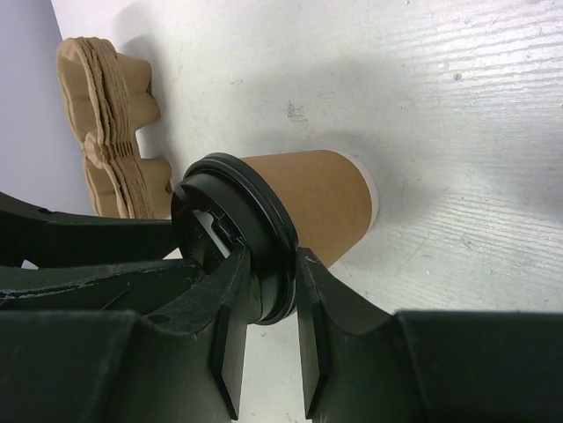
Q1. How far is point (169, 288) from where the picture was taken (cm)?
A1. Around 17.8 cm

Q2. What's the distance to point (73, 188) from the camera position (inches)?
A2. Around 24.8 in

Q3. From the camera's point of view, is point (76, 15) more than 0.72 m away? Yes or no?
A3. No

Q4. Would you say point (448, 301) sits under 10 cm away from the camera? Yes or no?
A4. No

